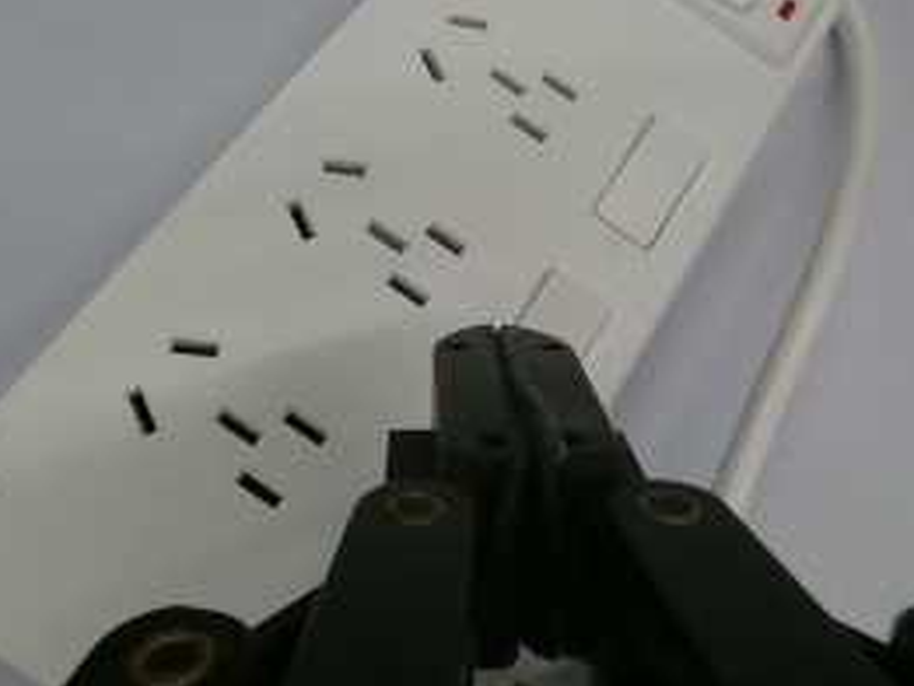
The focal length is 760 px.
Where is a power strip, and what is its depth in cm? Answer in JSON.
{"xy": [485, 173], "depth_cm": 14.8}
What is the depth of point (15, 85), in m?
0.16
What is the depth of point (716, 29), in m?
0.17
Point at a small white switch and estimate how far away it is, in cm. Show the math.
Pixel: (670, 152)
Edges: (625, 162), (681, 198)
Apparent size = sqrt((681 - 625)^2 + (198 - 162)^2) = 67 px
Real size: about 1.4 cm
Depth = focal length * real size / apparent size = 760 * 1.4 / 67 = 15.9 cm
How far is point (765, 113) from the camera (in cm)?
16.3
